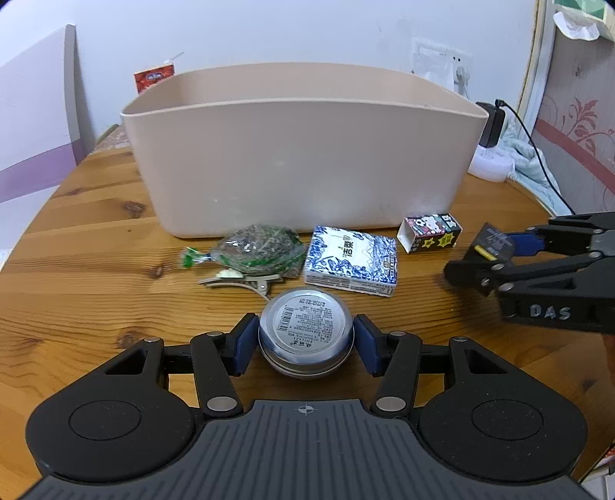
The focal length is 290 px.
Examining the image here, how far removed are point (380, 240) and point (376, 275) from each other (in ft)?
0.112

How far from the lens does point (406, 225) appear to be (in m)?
0.226

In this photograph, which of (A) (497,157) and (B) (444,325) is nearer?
(B) (444,325)

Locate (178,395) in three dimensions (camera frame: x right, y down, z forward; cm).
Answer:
(-7.2, 8.1, 13.5)

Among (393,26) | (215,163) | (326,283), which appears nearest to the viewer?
(215,163)

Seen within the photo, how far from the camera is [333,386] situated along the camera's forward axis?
14.9 centimetres

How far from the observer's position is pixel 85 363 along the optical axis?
0.142 m

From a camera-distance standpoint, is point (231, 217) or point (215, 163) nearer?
point (215, 163)

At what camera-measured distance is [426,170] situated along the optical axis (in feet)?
0.640

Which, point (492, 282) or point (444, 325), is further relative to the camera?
point (444, 325)

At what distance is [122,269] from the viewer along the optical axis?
20.6cm

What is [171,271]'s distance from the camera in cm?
20.7

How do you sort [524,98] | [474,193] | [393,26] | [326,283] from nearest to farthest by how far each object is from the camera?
1. [326,283]
2. [474,193]
3. [393,26]
4. [524,98]

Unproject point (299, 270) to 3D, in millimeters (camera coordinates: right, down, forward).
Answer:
(-5, 12, 195)

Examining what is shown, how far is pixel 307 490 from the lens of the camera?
0.037 m

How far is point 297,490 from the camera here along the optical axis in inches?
1.43

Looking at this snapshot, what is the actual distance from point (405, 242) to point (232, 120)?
0.164m

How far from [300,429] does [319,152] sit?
157 millimetres

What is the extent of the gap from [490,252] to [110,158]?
1.675ft

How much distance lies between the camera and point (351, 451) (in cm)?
4.6

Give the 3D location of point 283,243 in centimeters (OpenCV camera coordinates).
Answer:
(-1.5, -0.5, 18.7)

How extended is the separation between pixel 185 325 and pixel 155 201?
0.317 ft

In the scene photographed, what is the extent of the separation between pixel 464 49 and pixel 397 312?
27.72 inches
